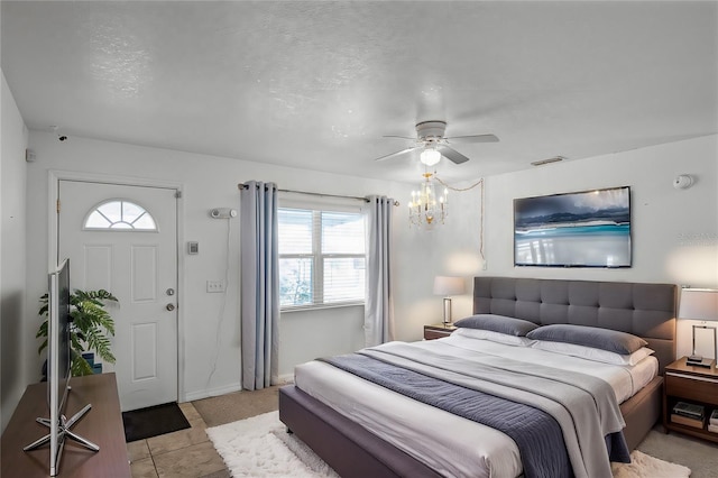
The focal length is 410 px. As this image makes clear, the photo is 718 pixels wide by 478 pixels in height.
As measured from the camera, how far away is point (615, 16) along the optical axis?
174cm

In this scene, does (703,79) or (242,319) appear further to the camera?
(242,319)

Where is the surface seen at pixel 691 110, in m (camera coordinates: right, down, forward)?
(2.34, -0.90, 2.88)

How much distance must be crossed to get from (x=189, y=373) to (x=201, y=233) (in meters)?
1.37

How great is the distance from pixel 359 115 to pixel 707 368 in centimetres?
333

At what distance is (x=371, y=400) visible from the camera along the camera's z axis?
252 centimetres

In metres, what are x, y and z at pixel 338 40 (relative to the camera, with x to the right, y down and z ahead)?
(-0.10, -0.93, 1.92)

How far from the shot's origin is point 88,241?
3549 mm

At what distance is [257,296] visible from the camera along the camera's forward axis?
4.32 m

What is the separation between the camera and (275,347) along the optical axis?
4418mm

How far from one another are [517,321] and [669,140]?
6.97ft

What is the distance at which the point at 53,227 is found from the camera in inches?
133

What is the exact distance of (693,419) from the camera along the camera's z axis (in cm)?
313

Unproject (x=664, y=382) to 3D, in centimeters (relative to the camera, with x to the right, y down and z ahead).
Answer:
(246, 115, 329)

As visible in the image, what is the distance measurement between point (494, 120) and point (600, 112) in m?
0.72

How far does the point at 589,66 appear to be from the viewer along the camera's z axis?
7.25 ft

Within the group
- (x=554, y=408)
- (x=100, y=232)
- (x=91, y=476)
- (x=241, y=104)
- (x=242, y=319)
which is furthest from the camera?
(x=242, y=319)

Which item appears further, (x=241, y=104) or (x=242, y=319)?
(x=242, y=319)

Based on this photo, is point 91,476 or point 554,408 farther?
point 554,408

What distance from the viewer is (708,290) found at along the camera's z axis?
10.8 feet

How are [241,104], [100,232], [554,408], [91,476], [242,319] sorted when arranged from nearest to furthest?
[91,476] < [554,408] < [241,104] < [100,232] < [242,319]

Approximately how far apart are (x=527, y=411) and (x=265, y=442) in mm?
1928

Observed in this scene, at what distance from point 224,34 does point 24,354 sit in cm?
280
